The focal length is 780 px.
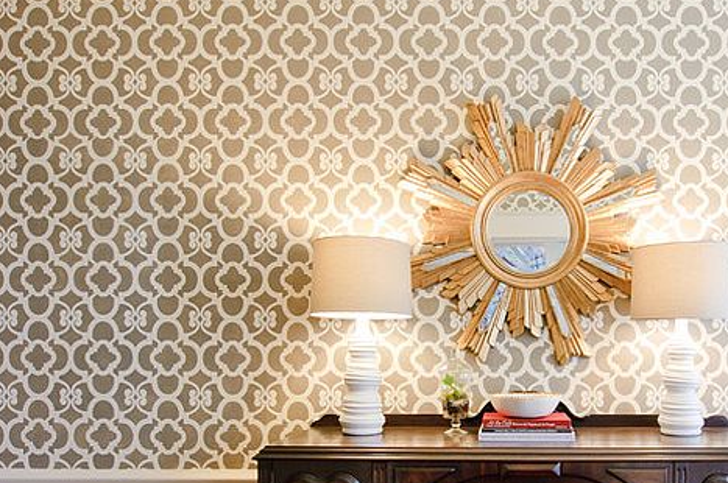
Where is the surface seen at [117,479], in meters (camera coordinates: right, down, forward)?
(-0.99, 0.98, 3.27)

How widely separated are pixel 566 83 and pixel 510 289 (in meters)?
0.86

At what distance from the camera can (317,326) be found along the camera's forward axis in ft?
10.5

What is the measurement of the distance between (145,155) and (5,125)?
59 centimetres

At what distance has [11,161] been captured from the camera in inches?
139

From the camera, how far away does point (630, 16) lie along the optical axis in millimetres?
3169

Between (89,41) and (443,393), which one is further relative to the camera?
(89,41)

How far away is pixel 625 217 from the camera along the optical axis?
3016 millimetres

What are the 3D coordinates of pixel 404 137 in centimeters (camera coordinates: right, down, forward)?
(18, -41, 326)

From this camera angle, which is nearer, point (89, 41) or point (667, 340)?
point (667, 340)

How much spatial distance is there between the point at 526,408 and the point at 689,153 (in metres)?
1.27

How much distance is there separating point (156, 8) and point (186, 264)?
3.42 feet

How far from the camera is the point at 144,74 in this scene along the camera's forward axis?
11.4 feet

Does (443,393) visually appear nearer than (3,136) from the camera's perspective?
Yes

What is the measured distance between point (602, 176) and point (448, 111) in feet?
2.22

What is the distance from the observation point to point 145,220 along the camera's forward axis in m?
3.39

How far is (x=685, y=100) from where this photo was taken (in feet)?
10.1

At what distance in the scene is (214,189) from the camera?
3.36 m

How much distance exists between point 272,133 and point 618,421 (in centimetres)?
181

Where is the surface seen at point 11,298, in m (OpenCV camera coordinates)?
(-1.41, 0.26, 3.45)

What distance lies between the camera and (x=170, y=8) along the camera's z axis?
3.49 metres
